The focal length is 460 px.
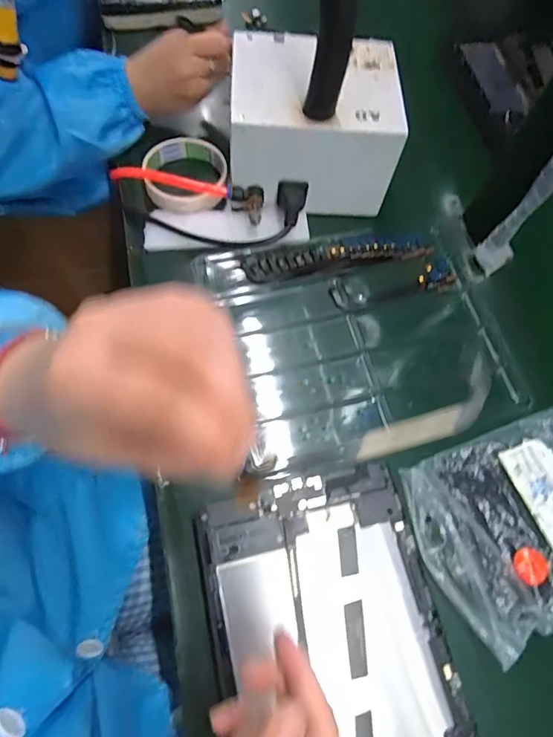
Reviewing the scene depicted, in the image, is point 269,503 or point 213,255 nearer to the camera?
point 269,503

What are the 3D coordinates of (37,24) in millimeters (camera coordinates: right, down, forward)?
(-267, -385, 514)

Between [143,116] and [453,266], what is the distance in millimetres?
362

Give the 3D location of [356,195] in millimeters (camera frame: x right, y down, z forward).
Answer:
(78, -169, 450)

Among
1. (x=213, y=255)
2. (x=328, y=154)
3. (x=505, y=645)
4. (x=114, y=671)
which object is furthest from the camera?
(x=213, y=255)

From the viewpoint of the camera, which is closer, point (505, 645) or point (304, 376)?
point (505, 645)

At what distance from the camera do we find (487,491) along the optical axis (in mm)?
370

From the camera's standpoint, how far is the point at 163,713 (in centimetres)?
38.8

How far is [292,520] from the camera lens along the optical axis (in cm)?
33.6

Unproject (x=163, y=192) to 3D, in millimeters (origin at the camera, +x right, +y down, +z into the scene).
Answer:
(-113, -175, 457)

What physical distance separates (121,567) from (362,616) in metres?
0.233

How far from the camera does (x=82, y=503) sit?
0.461 meters

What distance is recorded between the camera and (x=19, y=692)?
0.875ft

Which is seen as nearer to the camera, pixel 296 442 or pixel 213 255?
pixel 296 442

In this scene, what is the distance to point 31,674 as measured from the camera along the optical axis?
0.922ft

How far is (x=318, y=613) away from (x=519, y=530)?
17.2cm

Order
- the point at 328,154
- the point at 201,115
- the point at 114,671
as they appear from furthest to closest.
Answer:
the point at 201,115 → the point at 328,154 → the point at 114,671

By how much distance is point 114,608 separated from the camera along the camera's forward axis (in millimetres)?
394

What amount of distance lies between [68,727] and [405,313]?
1.327 feet

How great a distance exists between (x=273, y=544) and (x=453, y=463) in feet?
0.540

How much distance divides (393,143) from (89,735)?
495mm

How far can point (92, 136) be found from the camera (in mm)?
469

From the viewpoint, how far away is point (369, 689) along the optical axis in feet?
0.992
